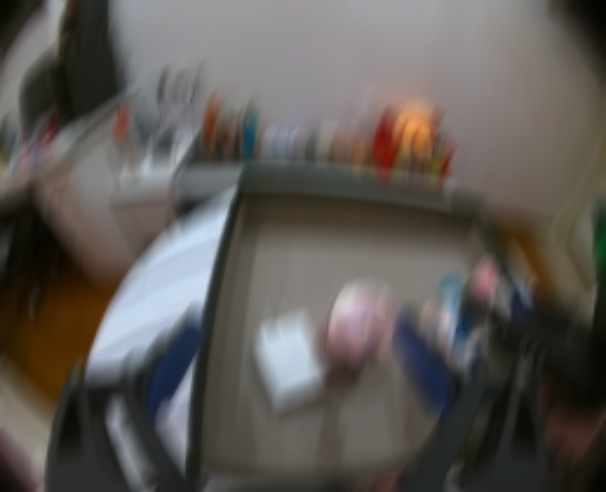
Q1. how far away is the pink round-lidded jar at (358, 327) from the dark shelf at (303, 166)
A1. 33.4 inches

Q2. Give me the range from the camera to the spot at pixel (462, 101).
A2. 31.3 inches

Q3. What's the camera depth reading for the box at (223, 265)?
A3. 6.3 inches

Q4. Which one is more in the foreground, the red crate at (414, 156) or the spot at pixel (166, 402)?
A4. the spot at pixel (166, 402)

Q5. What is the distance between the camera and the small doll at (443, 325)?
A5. 5.6 inches

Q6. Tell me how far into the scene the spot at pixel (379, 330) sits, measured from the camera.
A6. 5.1 inches

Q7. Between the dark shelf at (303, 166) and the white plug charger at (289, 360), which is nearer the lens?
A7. the white plug charger

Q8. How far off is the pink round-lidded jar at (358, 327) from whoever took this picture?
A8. 5.1 inches

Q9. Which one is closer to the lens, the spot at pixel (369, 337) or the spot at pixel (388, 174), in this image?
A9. the spot at pixel (369, 337)

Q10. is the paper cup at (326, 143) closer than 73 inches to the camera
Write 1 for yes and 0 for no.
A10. 1

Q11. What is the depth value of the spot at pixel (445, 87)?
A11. 30.0 inches

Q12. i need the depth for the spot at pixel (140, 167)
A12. 30.1 inches

